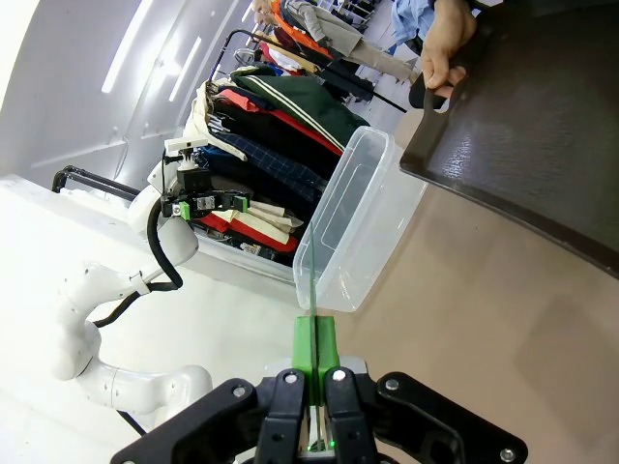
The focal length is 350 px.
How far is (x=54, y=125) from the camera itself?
6.402 ft

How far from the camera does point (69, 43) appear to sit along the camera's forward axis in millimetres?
1616

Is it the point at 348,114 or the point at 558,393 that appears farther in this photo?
the point at 348,114

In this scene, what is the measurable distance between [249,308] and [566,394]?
5.795ft

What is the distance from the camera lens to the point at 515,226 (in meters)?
0.34

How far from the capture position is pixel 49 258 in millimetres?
1578

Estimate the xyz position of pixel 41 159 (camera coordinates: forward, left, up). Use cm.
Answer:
(194.0, 194.9, 57.3)

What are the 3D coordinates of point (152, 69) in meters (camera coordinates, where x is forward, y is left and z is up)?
(3.376, 1.808, 1.946)

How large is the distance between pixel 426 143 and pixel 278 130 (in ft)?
4.21

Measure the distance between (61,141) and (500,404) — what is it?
2988mm

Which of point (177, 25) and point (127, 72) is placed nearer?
point (127, 72)

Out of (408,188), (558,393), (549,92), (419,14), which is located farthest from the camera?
(419,14)

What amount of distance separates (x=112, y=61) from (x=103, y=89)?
26.2 cm

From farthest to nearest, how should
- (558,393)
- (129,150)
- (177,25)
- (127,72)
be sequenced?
(129,150), (177,25), (127,72), (558,393)

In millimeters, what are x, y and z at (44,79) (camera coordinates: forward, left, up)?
(1565, 1672, 1004)

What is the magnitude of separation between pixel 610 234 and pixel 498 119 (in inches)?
7.98

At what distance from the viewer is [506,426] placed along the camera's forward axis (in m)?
0.25

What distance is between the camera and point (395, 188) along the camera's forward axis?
1.701 feet

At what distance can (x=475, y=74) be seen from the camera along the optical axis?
1.303ft

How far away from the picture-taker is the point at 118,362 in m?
1.80

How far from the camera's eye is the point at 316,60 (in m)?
2.95

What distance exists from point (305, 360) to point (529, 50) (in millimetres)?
407

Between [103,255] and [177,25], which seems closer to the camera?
[103,255]
